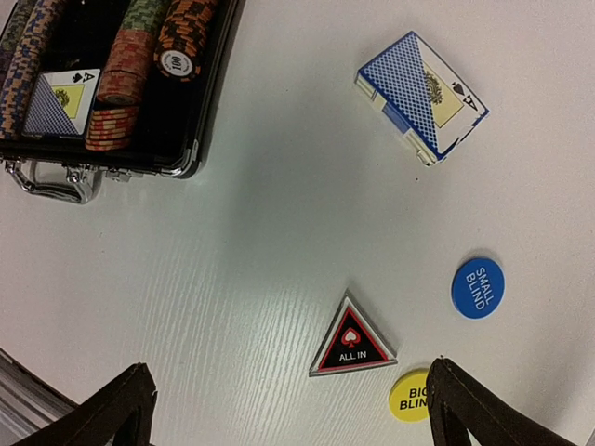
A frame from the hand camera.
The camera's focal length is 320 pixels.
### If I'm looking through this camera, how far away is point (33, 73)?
22 cm.

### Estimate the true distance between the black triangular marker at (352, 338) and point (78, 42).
38 cm.

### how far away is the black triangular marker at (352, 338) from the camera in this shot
23 cm.

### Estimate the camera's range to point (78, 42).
24 cm.

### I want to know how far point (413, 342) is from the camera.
23 cm.

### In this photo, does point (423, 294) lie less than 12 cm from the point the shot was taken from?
No.

